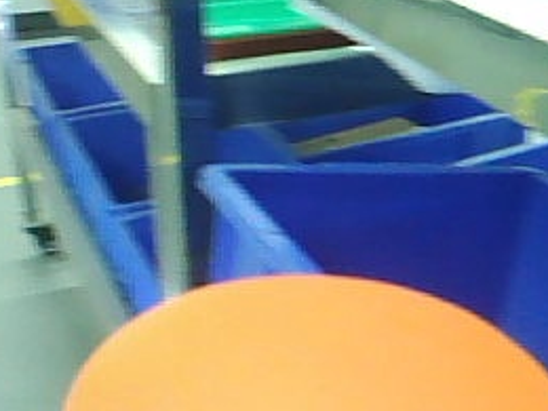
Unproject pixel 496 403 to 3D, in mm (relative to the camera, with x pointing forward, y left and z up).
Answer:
(94, -20, -18)

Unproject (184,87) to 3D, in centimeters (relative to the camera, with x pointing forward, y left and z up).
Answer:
(92.6, 7.9, 10.4)

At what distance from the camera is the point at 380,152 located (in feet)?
3.662

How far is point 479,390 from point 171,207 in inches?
35.44

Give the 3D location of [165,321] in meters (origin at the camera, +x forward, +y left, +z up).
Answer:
(0.103, 0.011, -0.012)

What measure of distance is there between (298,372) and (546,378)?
25 millimetres

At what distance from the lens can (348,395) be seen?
0.093 meters

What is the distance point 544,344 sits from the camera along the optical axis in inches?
37.02

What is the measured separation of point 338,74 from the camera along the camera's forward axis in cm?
103.6

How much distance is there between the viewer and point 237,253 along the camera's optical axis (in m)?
0.823

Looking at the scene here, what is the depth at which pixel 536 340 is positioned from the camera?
0.953m

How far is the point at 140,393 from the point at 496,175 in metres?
0.896

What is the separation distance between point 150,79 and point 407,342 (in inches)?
36.00

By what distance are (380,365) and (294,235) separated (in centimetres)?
80.7

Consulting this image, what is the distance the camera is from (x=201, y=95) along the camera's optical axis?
36.81 inches

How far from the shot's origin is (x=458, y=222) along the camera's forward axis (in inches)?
37.89

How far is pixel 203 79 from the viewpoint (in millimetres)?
932

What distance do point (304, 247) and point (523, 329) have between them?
23.1 cm
